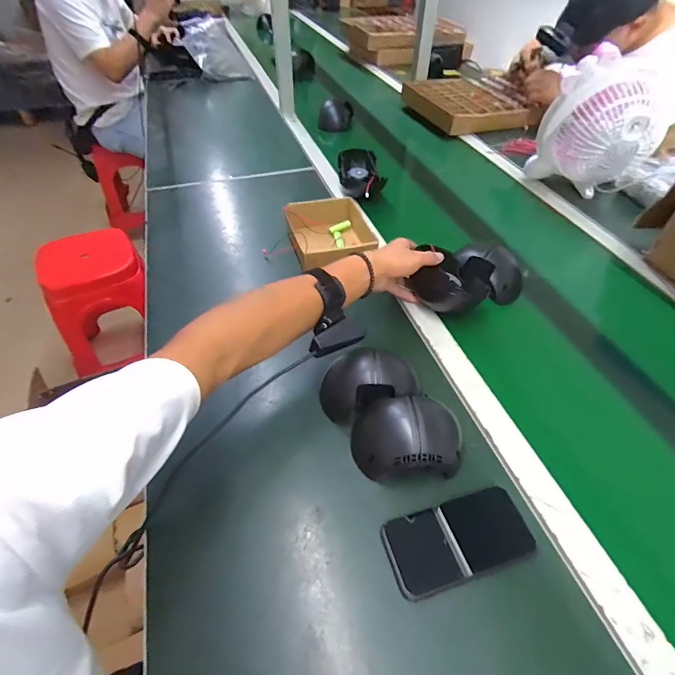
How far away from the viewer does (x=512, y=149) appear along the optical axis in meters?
1.088

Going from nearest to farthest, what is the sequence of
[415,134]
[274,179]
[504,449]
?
[504,449], [415,134], [274,179]

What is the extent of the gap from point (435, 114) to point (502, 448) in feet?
3.273

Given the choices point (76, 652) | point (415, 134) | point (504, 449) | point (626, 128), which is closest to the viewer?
point (76, 652)

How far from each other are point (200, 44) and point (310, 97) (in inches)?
16.59

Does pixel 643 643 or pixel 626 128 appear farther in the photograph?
pixel 626 128

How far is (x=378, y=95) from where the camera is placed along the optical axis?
1278 mm

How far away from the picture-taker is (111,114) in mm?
1616

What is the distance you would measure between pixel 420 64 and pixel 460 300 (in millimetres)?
1028

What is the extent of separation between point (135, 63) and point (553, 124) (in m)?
1.663

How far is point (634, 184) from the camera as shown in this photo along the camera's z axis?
35.05 inches

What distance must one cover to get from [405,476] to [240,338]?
24.0 cm

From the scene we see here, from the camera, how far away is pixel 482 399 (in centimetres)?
53.5

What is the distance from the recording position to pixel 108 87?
1.534 m

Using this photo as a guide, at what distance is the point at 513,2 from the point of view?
1666 mm

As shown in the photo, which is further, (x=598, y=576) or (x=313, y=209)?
(x=313, y=209)

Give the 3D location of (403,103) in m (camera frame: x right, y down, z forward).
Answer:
(0.206, -0.735, 1.249)

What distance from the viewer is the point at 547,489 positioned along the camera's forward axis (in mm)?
446

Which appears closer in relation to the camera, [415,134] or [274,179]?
[415,134]

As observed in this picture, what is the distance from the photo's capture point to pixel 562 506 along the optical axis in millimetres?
431

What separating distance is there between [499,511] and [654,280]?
21.72 inches

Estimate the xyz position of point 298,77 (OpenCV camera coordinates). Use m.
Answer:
(-0.147, -0.972, 1.486)

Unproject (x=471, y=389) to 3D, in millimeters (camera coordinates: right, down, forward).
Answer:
(184, 71, 546)
